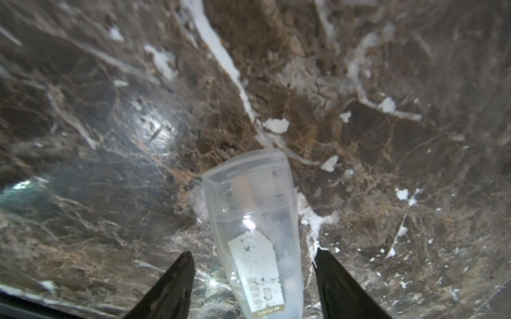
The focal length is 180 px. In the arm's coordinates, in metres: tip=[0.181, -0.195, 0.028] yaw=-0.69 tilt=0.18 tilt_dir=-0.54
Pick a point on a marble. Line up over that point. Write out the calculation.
Marble: at (123, 109)
Spot straight below the gripper: (253, 260)
Offset right in the picture ≈ -0.051 m
Offset up in the picture ≈ 0.073 m
Picture right, in the arm's axes = (cos(yaw), sin(yaw)) = (cos(-0.69), sin(-0.69)) = (0.771, -0.637)
Picture up, in the arm's axes = (-sin(yaw), cos(yaw)) = (0.637, 0.771)
Move = offset right × picture right + offset up × picture up = -0.051 × (0.771, -0.637) + 0.073 × (0.637, 0.771) = (0.007, 0.089) m
Target = tip + move = (0.181, -0.195) + (0.007, 0.089) = (0.188, -0.106) m
Length of the move = √(0.007² + 0.089²) = 0.089 m
Lined up before moving (within 0.02 m)? 0.089 ≥ 0.02, so no
